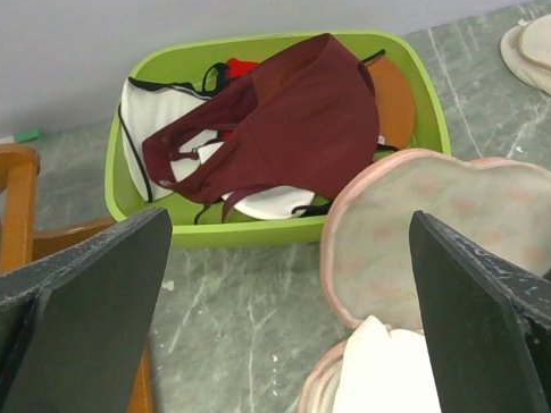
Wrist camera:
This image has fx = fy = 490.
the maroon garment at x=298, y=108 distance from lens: 51.8 cm
